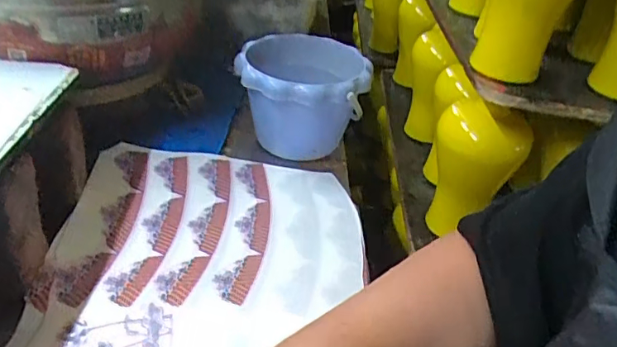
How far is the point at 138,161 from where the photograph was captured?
0.56m

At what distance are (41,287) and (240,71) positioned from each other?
11.90 inches

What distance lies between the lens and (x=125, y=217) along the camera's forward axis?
500mm

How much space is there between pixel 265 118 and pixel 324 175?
0.10 metres

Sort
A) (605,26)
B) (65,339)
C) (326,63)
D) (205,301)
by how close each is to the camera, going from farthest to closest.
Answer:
(326,63) → (605,26) → (205,301) → (65,339)

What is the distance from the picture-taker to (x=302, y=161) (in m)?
0.66

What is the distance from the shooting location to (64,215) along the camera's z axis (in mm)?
445

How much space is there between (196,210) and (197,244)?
5.0cm

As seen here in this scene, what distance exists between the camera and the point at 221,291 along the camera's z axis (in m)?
0.45

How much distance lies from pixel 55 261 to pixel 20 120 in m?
0.12

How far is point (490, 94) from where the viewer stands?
1.629 feet

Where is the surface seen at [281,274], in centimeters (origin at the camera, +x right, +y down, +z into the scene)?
(-2.4, 9.2, 46.9)

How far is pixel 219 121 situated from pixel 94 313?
308 mm

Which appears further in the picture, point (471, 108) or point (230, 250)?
point (471, 108)

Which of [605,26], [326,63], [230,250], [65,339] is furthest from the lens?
[326,63]

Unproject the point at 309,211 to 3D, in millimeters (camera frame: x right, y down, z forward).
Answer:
(1, 41, 550)

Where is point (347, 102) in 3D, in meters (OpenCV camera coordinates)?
(0.044, -0.080, 0.579)

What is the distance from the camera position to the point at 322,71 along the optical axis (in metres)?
0.66

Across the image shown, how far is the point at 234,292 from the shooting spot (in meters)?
0.45

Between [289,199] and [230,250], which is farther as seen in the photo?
[289,199]

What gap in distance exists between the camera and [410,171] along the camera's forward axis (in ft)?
2.69

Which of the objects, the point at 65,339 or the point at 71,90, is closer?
the point at 65,339

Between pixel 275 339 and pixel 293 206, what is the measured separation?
177 millimetres
